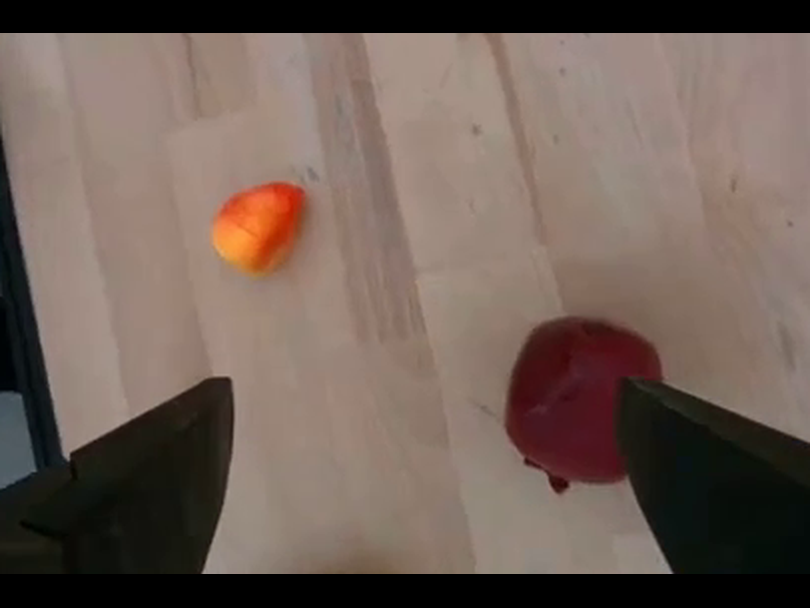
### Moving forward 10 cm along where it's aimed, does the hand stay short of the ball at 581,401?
no

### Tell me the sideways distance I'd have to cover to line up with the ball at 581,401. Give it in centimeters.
right 4.7

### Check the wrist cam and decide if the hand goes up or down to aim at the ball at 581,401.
down

